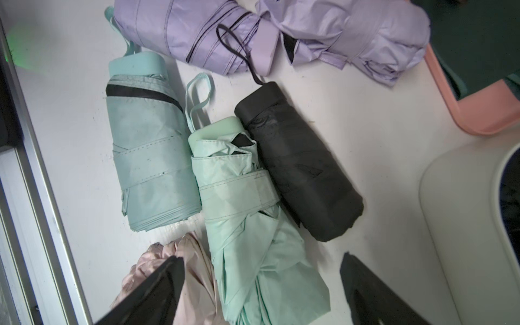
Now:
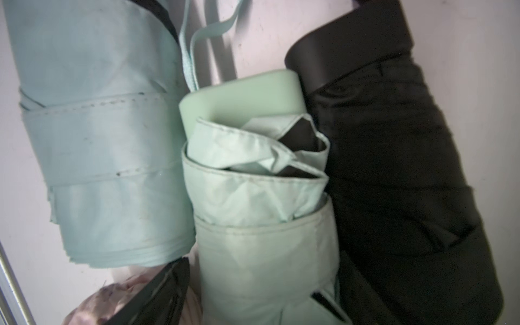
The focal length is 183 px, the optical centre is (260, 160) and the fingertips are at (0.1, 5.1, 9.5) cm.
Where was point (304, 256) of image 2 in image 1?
[250, 192]
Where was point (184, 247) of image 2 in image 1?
[197, 208]
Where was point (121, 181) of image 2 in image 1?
[164, 176]
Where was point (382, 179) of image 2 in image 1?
[284, 153]
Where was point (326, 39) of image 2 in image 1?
[248, 100]
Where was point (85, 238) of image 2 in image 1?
[146, 210]
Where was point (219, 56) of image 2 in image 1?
[201, 118]
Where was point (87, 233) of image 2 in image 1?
[147, 207]
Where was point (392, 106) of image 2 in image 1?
[280, 122]
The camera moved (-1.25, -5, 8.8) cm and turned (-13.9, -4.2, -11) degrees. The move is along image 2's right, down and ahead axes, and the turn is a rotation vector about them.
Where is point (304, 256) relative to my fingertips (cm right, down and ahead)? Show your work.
In image 1: (250, 192)
Lens distortion: small
Corrected for the turn = (250, 192) rotated by (13.9, 4.2, 11) degrees = (262, 146)
Parallax in y = 146 - 256 = -110 px
Pixels from centre = 146 - 160 = -14 px
Depth = (focal length * move down - pixels from centre * move ahead) / parallax = (183 * (-5) - (-14) * 8.8) / (-110) = (-915 - (-123.2)) / (-110) = -791.8 / (-110) = 7.2 cm
Right of the camera ~ 1.7 cm
Down from the camera ~ 3.5 cm
From the fingertips = (right, down, depth) - fingertips = (1.7, 3.5, 7.2) - (0.1, 5.1, 9.5) = (1.6, -1.6, -2.3) cm
Is that point where the fingertips would close? no
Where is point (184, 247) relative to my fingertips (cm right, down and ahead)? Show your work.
In image 1: (197, 208)
Lens distortion: small
Corrected for the turn = (197, 208) rotated by (13.9, 4.2, 11) degrees = (210, 151)
Parallax in y = 151 - 247 = -96 px
Pixels from centre = 151 - 160 = -9 px
Depth = (focal length * move down - pixels from centre * move ahead) / parallax = (183 * (-5) - (-9) * 8.8) / (-96) = (-915 - (-79.2)) / (-96) = -835.8 / (-96) = 8.7 cm
Right of the camera ~ -3.7 cm
Down from the camera ~ 3.8 cm
From the fingertips = (right, down, depth) - fingertips = (-3.7, 3.8, 8.7) - (0.1, 5.1, 9.5) = (-3.8, -1.3, -0.8) cm
Is that point where the fingertips would close? maybe
